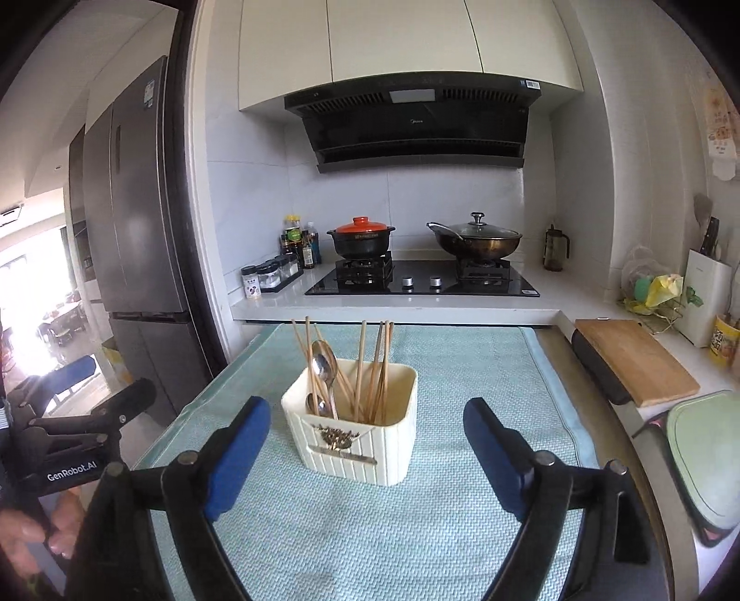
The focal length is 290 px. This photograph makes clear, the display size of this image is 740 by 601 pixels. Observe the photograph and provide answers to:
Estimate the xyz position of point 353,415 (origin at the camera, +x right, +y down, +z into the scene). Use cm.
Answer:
(-1.8, 14.1, 40.0)

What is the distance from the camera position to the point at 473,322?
727 mm

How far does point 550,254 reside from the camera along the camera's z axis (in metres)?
1.005

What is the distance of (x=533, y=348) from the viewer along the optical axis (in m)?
0.602

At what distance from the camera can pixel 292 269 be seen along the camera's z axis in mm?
1118

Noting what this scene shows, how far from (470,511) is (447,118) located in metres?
1.155

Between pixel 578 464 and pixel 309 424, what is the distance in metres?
0.403

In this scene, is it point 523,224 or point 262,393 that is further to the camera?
point 523,224

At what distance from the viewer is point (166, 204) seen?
2.351 feet

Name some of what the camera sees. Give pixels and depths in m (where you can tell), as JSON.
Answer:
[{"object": "wooden cutting board", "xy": [634, 361]}, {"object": "light blue cloth", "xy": [370, 532], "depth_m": 0.275}, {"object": "cream ribbed utensil holder", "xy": [356, 449], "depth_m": 0.317}]

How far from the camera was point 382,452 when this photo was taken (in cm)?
30.8

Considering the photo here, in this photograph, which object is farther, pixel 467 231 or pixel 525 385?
pixel 467 231

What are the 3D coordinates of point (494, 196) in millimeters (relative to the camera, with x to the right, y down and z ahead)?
(565, -542, 1075)

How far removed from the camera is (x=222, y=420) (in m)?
0.475

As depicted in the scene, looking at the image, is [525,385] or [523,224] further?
[523,224]

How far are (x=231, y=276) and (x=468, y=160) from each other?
1.007m

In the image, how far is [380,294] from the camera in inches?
33.91

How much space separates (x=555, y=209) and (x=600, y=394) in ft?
3.163
